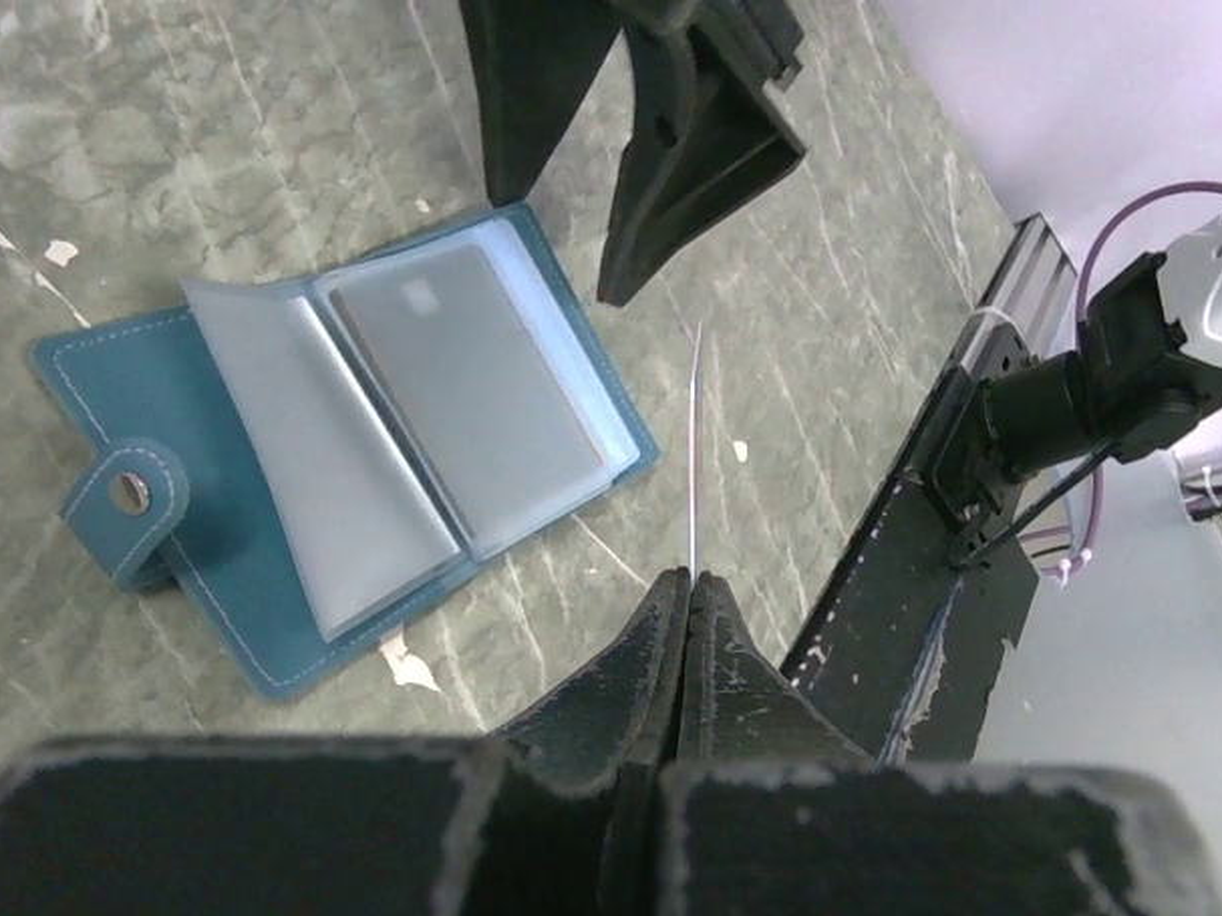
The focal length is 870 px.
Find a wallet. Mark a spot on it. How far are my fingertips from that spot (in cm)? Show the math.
Where the fingertips would meet: at (696, 591), depth ≈ 14.9 cm
Wallet: at (353, 421), depth ≈ 25.2 cm
Ahead = object depth - fingertip depth = 25.2 - 14.9 = 10.3 cm
Right of the fingertips ≈ -10.4 cm
Down from the fingertips ≈ -3.7 cm
Distance = sqrt(ahead^2 + right^2 + down^2) = sqrt(10.3^2 + (-10.4)^2 + (-3.7)^2) = 15.1 cm
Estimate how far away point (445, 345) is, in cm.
27.9
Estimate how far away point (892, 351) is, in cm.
50.2
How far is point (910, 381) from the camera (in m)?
0.51
